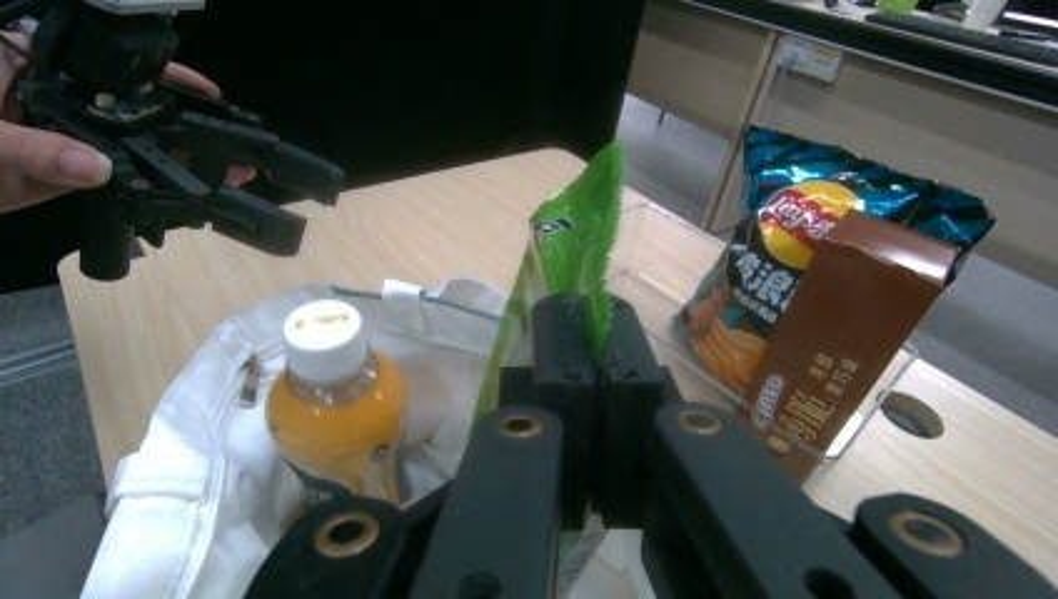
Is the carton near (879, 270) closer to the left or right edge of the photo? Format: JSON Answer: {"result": "right"}
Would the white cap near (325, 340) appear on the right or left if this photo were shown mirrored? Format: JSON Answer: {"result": "right"}
